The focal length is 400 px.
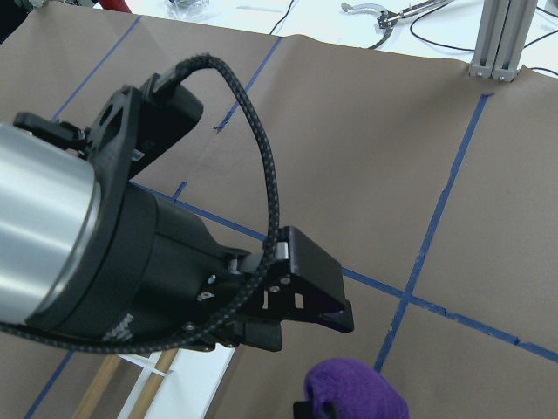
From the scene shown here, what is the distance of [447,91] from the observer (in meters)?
0.64

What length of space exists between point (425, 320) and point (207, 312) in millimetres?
370

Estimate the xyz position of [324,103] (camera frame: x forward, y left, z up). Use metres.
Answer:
(0.697, -0.077, 0.181)

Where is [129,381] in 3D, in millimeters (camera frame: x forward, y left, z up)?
(547, 204, -235)

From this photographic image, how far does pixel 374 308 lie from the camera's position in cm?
51.2

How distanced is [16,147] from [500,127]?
0.61 m

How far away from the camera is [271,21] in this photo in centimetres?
101.0

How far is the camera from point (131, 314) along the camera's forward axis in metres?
0.18

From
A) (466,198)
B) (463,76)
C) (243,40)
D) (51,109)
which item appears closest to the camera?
(466,198)

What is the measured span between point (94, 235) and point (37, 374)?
22.10 inches

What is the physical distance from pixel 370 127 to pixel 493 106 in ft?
0.60

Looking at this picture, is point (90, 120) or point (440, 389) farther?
point (90, 120)

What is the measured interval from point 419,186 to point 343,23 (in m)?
0.55

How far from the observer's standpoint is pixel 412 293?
1.671 ft

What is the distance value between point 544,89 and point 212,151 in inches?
20.93

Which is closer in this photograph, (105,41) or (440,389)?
(440,389)

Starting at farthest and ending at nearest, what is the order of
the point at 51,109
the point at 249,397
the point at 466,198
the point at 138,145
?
the point at 51,109, the point at 466,198, the point at 249,397, the point at 138,145

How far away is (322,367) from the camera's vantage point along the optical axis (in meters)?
0.34

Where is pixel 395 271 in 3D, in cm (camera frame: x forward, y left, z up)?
(52.8, -15.1, -8.3)

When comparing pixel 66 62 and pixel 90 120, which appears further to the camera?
pixel 66 62

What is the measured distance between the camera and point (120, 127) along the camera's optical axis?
188 millimetres

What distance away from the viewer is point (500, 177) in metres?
0.55

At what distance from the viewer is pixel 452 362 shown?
461 mm
